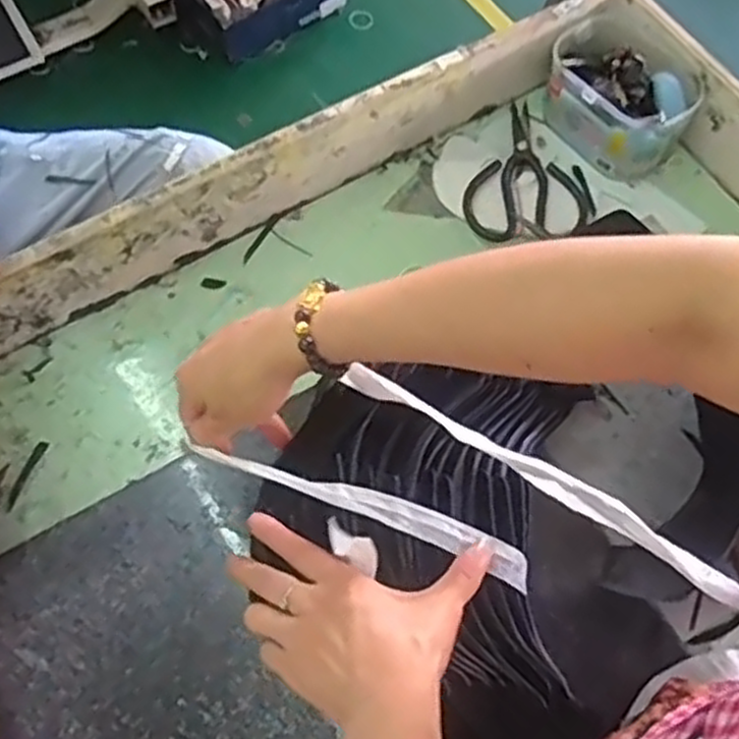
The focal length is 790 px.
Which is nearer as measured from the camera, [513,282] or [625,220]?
[513,282]

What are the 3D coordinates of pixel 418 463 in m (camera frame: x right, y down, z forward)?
(0.033, 0.062, 0.519)

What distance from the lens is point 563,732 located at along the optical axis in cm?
46.4

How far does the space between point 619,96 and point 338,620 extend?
0.52 meters

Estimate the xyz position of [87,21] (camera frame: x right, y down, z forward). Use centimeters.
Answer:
(-61.6, -75.8, 173.8)

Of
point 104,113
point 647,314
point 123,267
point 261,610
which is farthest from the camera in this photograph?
point 104,113

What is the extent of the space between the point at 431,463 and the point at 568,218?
0.981 ft

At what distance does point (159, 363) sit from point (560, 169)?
0.40 metres

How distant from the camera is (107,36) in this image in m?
1.78

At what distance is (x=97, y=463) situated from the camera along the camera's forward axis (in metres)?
0.62

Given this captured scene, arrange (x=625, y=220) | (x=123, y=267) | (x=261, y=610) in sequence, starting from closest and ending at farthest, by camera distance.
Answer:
(x=261, y=610), (x=625, y=220), (x=123, y=267)

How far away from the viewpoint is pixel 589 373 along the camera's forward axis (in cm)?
36.3

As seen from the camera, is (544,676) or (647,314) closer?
(647,314)

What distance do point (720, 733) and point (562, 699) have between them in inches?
9.04

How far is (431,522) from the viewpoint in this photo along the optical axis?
1.587ft

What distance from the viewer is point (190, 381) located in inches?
18.03

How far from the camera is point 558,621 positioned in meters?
0.54

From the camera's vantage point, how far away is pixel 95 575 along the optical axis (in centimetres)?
56.2

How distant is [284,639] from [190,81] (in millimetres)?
1556

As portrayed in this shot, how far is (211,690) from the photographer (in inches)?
20.90

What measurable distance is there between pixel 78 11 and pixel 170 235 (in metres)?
1.34

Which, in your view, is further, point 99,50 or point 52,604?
point 99,50

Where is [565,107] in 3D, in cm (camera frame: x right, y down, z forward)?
(17.8, -23.7, 71.8)
